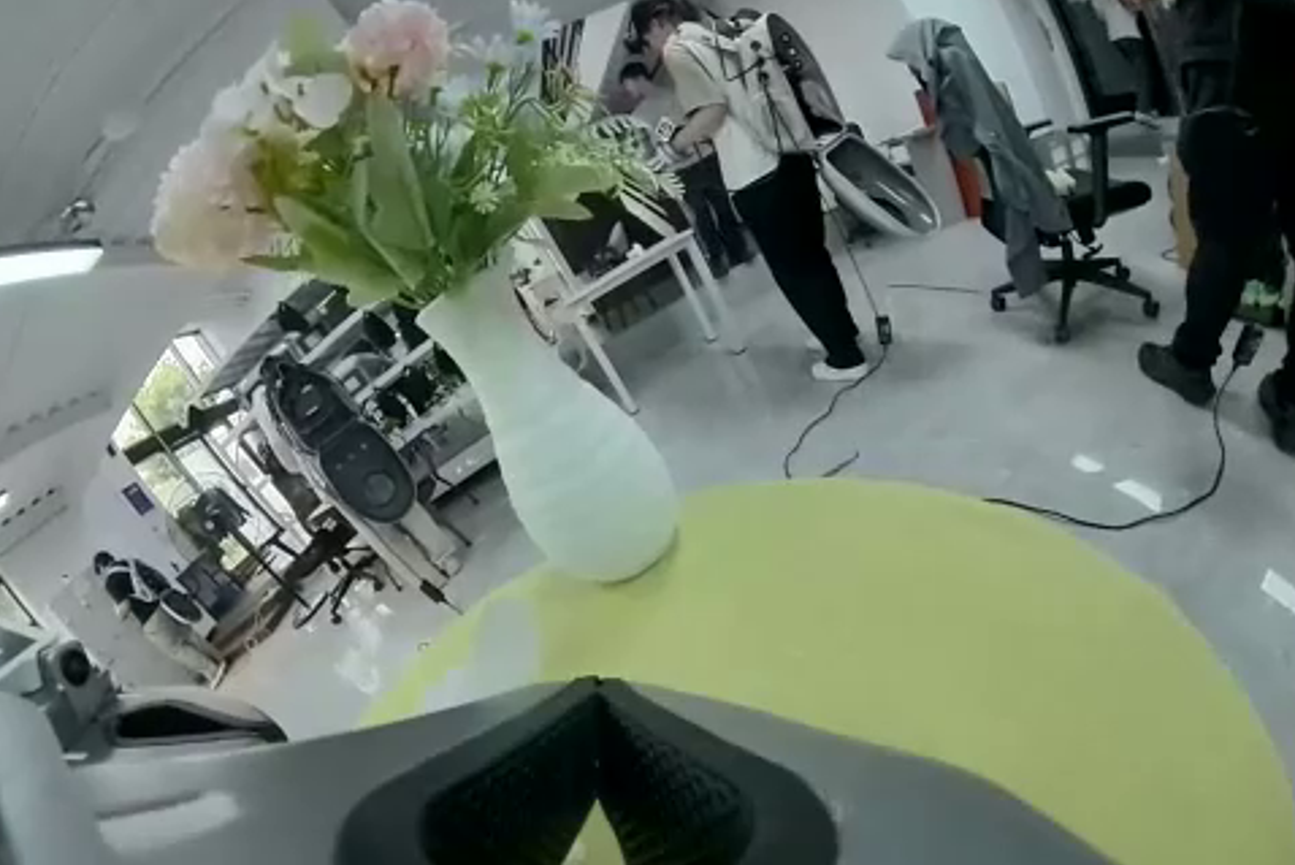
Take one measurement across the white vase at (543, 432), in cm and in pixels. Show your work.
Real size ≈ 7.2 cm
Edge pixels: (498, 460), (604, 395)
Size in pixels = √((604 - 498)² + (460 - 395)²) = 124 px
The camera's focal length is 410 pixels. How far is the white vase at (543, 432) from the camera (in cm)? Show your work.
Distance = focal length · real size / size in pixels = 410 · 7.2 / 124 = 23.8 cm
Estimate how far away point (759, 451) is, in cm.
144.5
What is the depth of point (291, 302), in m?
2.22
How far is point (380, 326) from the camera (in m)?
2.29
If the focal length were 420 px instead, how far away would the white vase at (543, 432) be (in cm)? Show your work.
Distance = focal length · real size / size in pixels = 420 · 7.2 / 124 = 24.4 cm
